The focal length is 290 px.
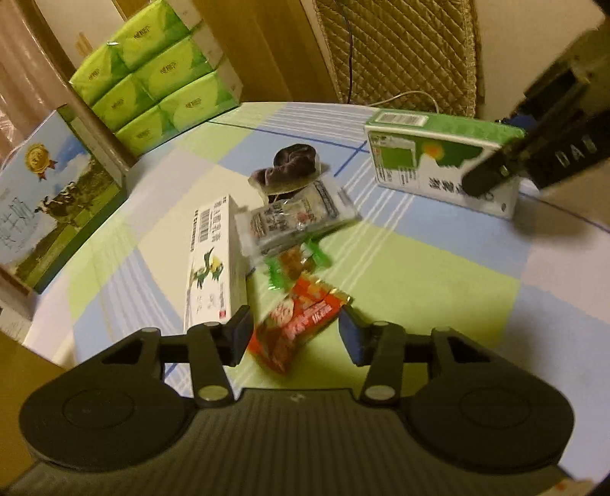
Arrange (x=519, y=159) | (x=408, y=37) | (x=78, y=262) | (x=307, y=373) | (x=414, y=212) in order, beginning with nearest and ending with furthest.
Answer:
(x=519, y=159) < (x=307, y=373) < (x=414, y=212) < (x=78, y=262) < (x=408, y=37)

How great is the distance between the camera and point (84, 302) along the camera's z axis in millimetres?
287

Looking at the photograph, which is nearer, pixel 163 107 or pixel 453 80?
pixel 163 107

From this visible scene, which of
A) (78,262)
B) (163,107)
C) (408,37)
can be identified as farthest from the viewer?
(408,37)

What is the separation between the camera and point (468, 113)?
54.4 cm

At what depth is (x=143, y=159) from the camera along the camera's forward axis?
503mm

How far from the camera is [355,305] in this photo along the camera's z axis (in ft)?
0.566

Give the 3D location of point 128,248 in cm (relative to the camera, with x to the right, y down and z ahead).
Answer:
(-21.2, 0.8, 31.3)

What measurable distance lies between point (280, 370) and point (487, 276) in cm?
13.8

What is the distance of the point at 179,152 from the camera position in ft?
1.431

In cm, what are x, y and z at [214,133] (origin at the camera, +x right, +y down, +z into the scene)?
(-13.6, -17.7, 42.7)

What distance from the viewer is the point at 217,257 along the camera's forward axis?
0.662ft

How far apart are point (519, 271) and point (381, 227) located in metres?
0.104

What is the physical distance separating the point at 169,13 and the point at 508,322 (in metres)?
0.535

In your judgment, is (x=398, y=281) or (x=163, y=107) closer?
(x=398, y=281)

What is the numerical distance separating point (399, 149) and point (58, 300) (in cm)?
49.3

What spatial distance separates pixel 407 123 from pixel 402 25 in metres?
0.563

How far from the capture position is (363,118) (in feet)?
0.986

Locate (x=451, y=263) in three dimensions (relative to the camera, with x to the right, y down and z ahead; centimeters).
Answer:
(9.9, 1.4, 16.2)

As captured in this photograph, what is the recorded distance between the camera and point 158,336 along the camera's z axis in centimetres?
8.6

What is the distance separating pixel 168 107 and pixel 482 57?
0.727 metres

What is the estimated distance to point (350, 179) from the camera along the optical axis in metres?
0.244
